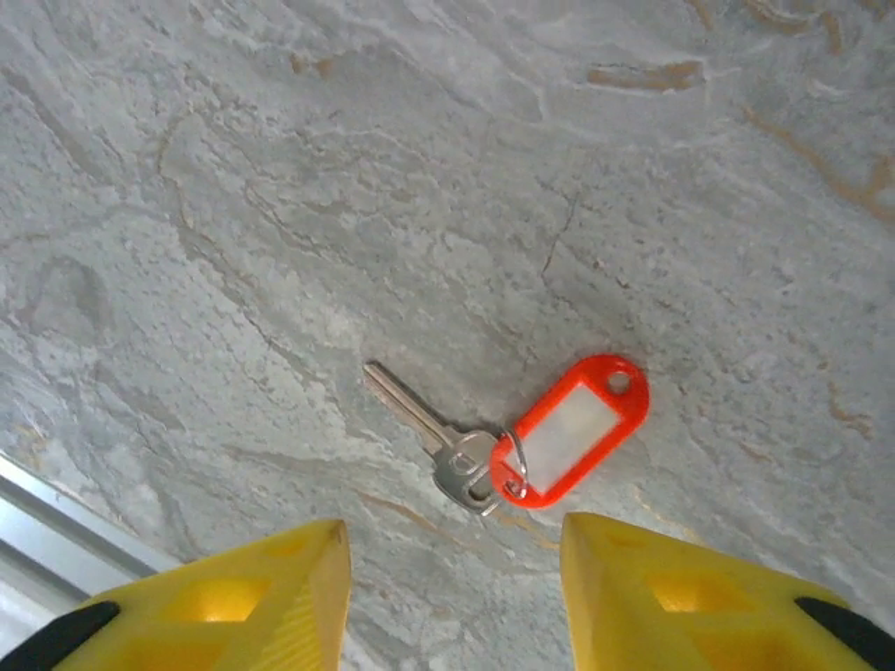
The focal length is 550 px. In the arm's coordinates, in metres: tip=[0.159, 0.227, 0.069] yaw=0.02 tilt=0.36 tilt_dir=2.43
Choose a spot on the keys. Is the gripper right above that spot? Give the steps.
Keys: at (574, 427)
Where the gripper would land: (507, 433)
Error right in the image: about 0.017 m
Error up in the image: about 0.003 m
Image right, in the arm's axes = (cos(yaw), sin(yaw)) = (cos(0.02), sin(0.02)) = (1.000, 0.020)
Image up, in the arm's axes = (-sin(yaw), cos(yaw)) = (-0.020, 1.000)
Move = error right * image right + error up * image up = 0.017 * (1.000, 0.020) + 0.003 * (-0.020, 1.000) = (0.017, 0.003) m
Target = tip + move = (0.159, 0.227) + (0.017, 0.003) = (0.176, 0.230) m
Length of the move = sqrt(0.017^2 + 0.003^2) = 0.017 m
Lined up (within 0.02 m)? 0.017 < 0.02, so yes
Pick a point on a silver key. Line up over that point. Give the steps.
Silver key: at (427, 427)
Where the gripper would land: (507, 433)
Error right in the image: about -0.023 m
Error up in the image: about -0.002 m
Image right, in the arm's axes = (cos(yaw), sin(yaw)) = (cos(0.02), sin(0.02)) = (1.000, 0.020)
Image up, in the arm's axes = (-sin(yaw), cos(yaw)) = (-0.020, 1.000)
Move = error right * image right + error up * image up = -0.023 * (1.000, 0.020) + (-0.002) * (-0.020, 1.000) = (-0.023, -0.002) m
Target = tip + move = (0.159, 0.227) + (-0.023, -0.002) = (0.136, 0.225) m
Length of the move = sqrt((-0.023)^2 + (-0.002)^2) = 0.023 m
Already lined up (within 0.02 m)? 0.023 >= 0.02, so no
